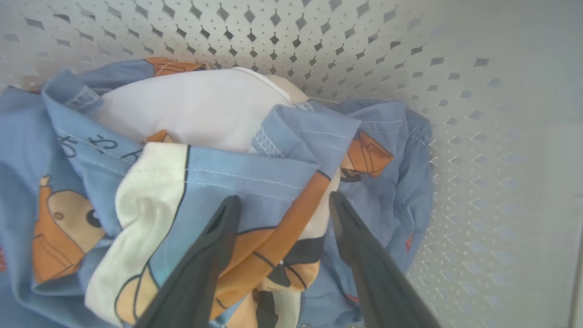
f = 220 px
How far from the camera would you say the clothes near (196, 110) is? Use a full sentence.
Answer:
The camera is separated from the clothes near (196, 110) by 10.1 centimeters.
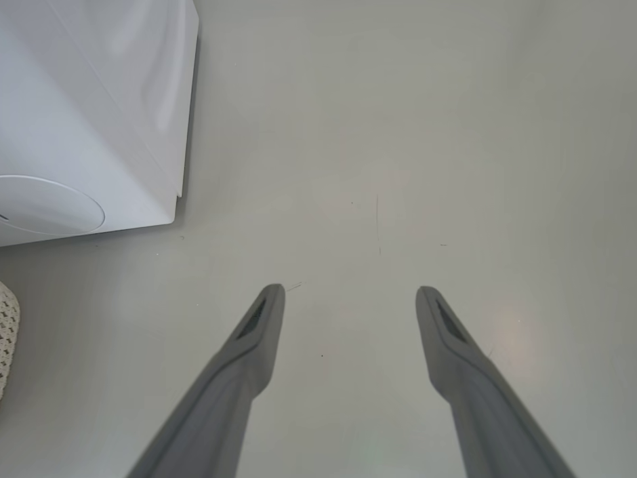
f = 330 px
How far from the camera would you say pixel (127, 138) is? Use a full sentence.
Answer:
The camera is separated from pixel (127, 138) by 30.1 centimeters.
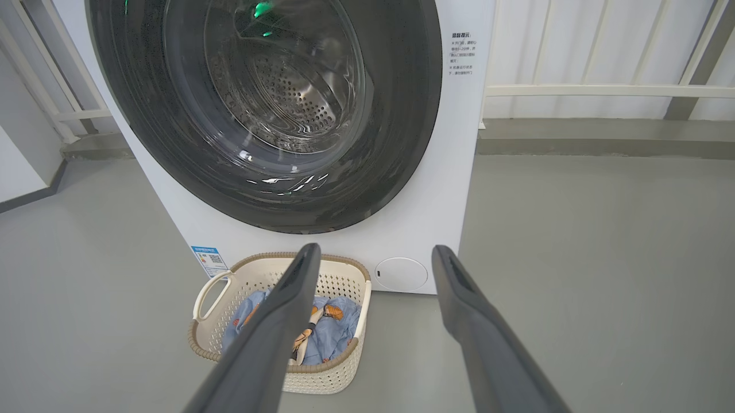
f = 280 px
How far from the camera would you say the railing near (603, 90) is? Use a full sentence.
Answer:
The camera is separated from the railing near (603, 90) by 100.3 centimeters.
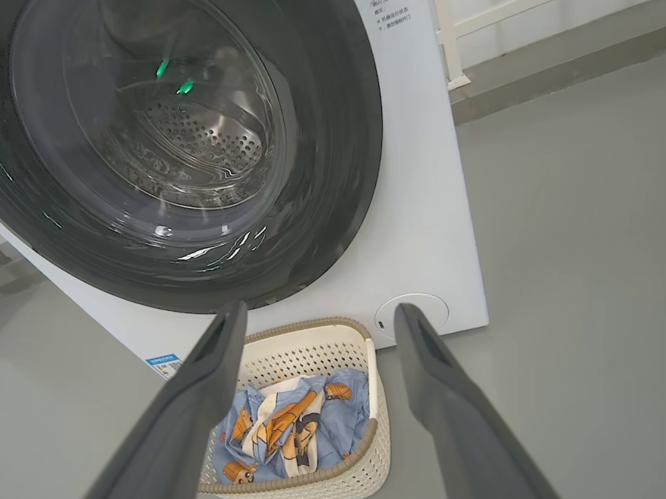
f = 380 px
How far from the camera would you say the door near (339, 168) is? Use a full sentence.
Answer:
The camera is separated from the door near (339, 168) by 35.7 centimeters.
